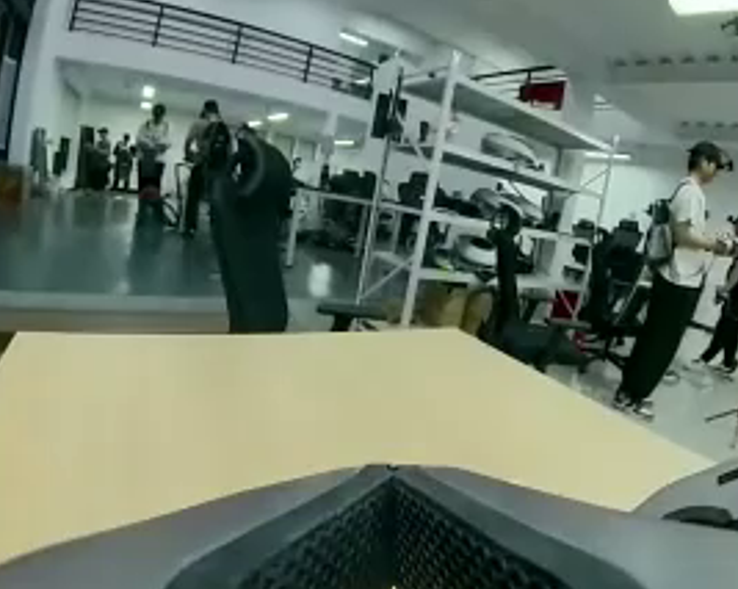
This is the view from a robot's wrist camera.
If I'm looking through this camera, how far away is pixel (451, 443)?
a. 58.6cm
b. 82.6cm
a
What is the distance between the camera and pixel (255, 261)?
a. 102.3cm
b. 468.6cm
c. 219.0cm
a
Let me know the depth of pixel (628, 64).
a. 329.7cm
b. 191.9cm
a
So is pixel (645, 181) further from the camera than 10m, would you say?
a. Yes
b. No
b
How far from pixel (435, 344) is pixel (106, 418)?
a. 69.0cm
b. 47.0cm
a
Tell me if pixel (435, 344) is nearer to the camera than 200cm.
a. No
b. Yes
b
